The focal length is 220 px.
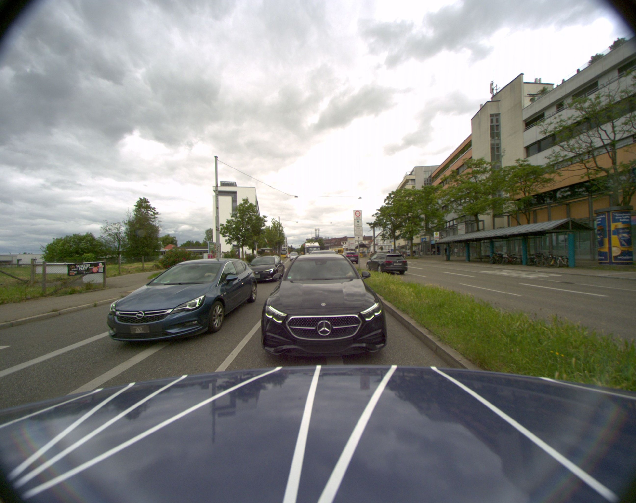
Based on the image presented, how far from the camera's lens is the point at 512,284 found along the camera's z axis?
11259 millimetres

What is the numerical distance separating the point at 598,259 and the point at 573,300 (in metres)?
13.3

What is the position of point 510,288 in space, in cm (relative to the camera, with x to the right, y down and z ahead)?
(870, 156, 1017)

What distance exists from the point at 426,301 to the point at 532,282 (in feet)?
38.2

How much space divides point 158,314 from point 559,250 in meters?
37.2

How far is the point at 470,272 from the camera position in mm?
17942

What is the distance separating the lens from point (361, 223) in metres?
14.4

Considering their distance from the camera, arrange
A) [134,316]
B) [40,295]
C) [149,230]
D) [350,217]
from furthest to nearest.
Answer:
1. [149,230]
2. [350,217]
3. [40,295]
4. [134,316]

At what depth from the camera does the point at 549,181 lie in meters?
22.0

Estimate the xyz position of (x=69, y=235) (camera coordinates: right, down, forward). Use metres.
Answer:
(-41.49, -3.09, 37.06)

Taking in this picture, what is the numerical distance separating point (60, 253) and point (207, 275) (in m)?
47.3

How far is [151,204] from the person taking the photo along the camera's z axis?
53.8 m

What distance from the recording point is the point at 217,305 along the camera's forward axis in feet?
14.8

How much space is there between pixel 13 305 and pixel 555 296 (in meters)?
18.8

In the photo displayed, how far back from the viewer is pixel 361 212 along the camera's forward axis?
1450 cm

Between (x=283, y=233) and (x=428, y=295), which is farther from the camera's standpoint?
(x=283, y=233)

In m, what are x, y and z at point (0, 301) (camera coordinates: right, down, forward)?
(-10.17, 1.52, 7.13)

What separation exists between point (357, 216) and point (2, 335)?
14.1 metres

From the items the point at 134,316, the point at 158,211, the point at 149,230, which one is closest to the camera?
the point at 134,316

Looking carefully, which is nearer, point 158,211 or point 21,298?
point 21,298

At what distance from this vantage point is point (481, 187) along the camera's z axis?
92.7 feet

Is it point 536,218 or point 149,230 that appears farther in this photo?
point 149,230

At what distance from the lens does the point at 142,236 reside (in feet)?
152
